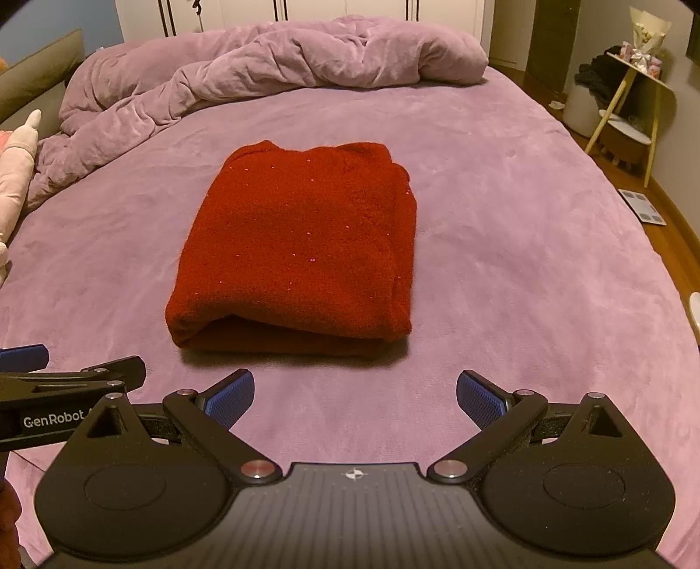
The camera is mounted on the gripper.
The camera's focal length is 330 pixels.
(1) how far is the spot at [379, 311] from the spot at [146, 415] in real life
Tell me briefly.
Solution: About 19.7 centimeters.
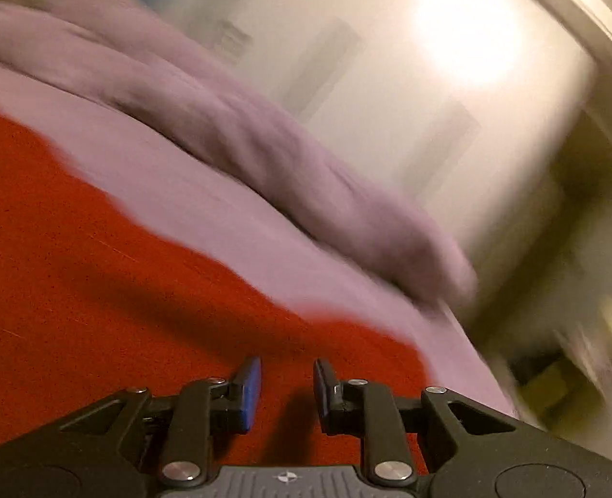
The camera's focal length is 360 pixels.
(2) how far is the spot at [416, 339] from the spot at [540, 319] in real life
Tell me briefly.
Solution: About 251.0 centimeters.
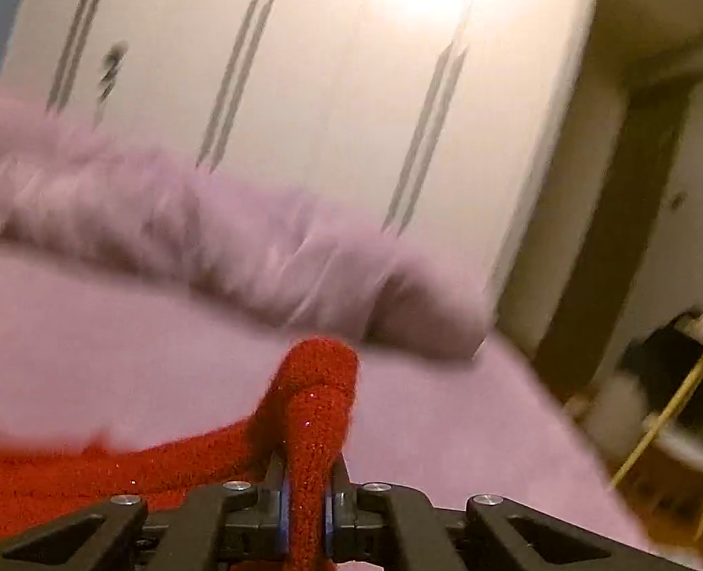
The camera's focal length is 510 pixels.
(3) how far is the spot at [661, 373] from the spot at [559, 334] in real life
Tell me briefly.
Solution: About 171.3 centimeters.
